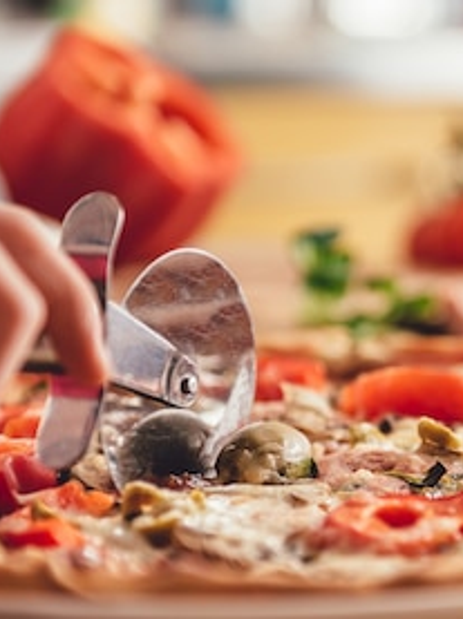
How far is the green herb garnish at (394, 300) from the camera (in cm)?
111.0
